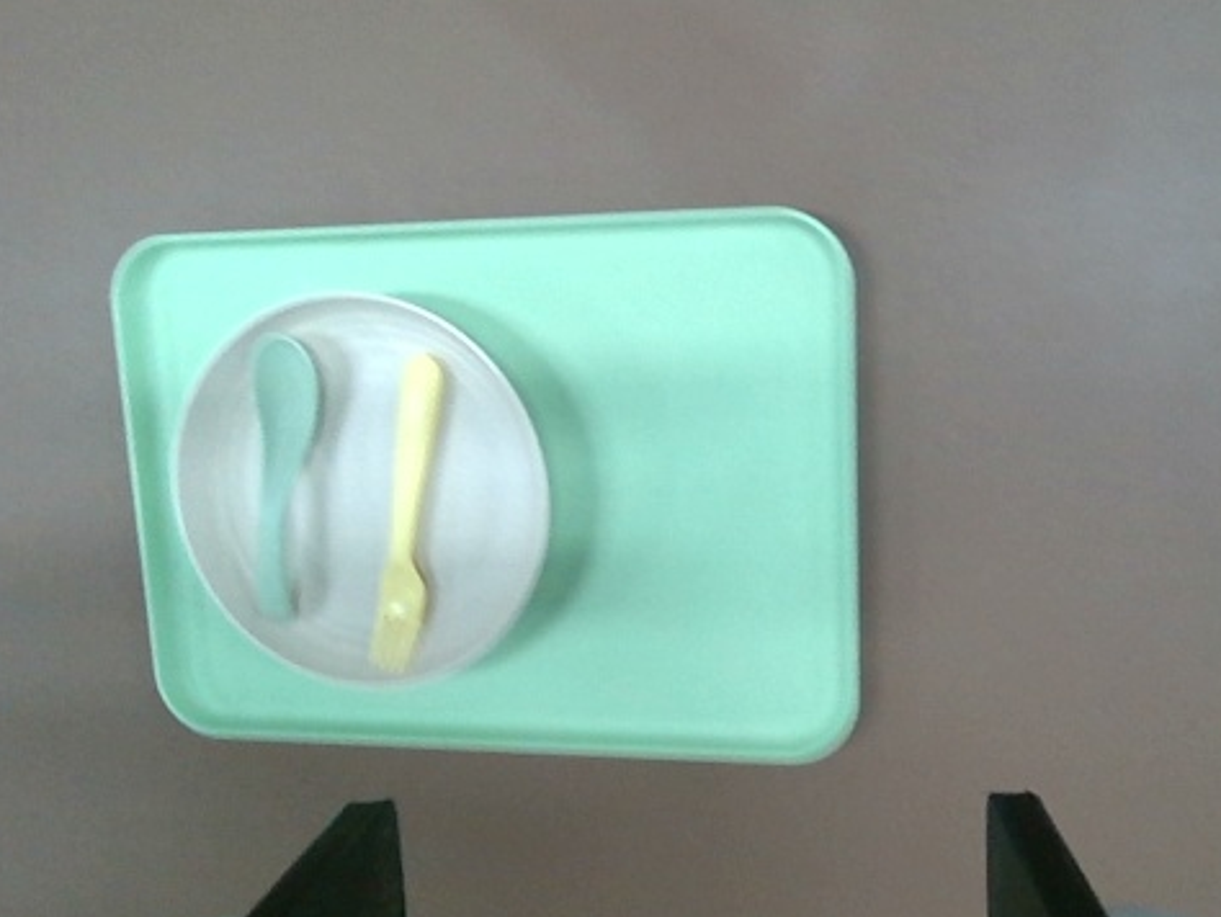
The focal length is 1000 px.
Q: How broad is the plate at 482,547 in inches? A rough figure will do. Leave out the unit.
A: 8
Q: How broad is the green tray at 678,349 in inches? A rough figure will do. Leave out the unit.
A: 11
